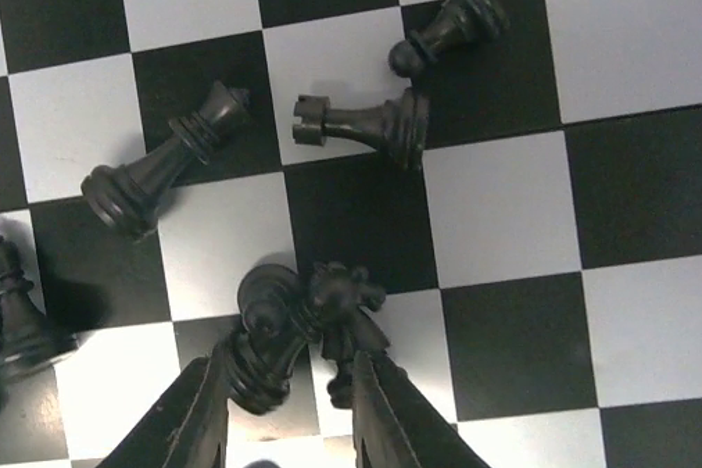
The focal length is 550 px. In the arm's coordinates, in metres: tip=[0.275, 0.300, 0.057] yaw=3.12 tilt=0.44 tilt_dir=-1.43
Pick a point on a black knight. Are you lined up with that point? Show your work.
Black knight: pixel (348, 299)
Spot straight below the gripper: (294, 356)
Gap right in the image ≈ 0.012 m
Gap up in the image ≈ 0.012 m
Image right, in the arm's axes = (cos(yaw), sin(yaw)) = (cos(3.12), sin(3.12)) = (-1.000, 0.022)
Image up, in the arm's axes = (-sin(yaw), cos(yaw)) = (-0.022, -1.000)
Move = gap right * image right + gap up * image up = 0.012 * (-1.000, 0.022) + 0.012 * (-0.022, -1.000) = (-0.012, -0.012) m
New position = tip + move = (0.275, 0.300) + (-0.012, -0.012) = (0.263, 0.288) m
Length of the move = sqrt((-0.012)^2 + (-0.012)^2) = 0.017 m
Lined up (within 0.02 m)? 0.017 < 0.02, so yes
